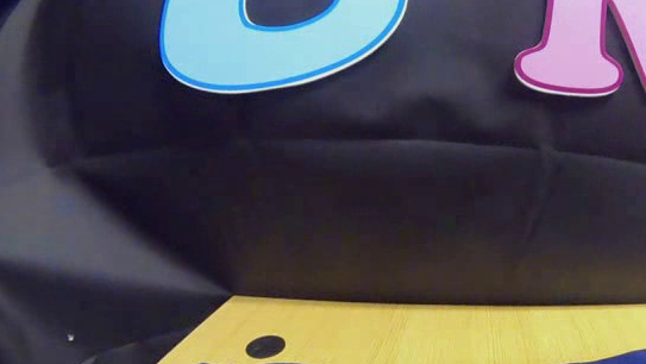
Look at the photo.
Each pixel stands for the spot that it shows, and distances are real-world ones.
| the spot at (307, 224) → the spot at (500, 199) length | 0.239 metres |
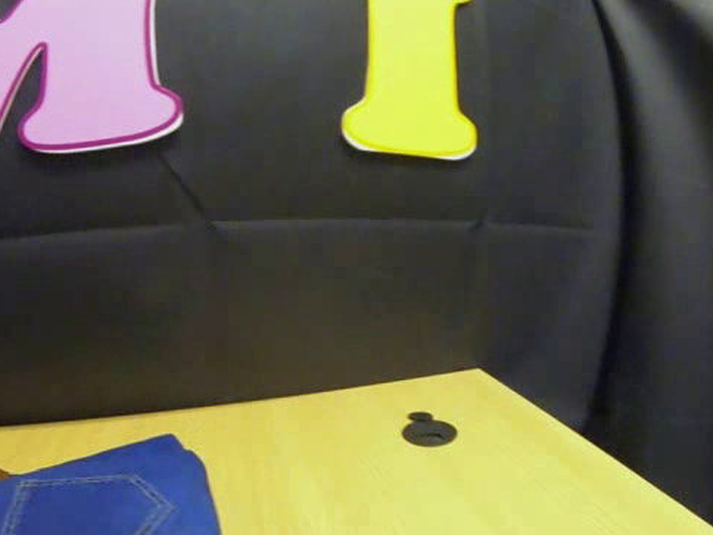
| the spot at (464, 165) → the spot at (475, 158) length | 0.018 metres |
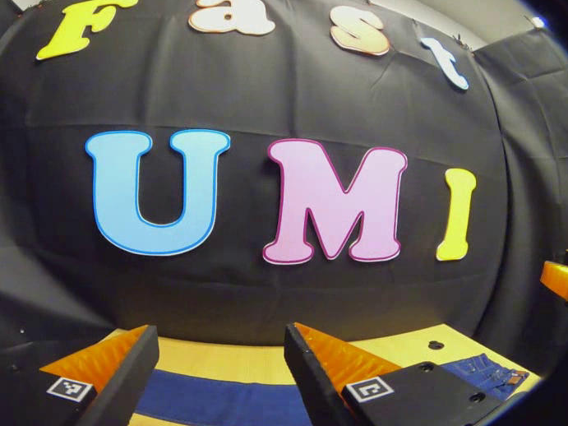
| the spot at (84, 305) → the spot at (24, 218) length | 0.324 metres |
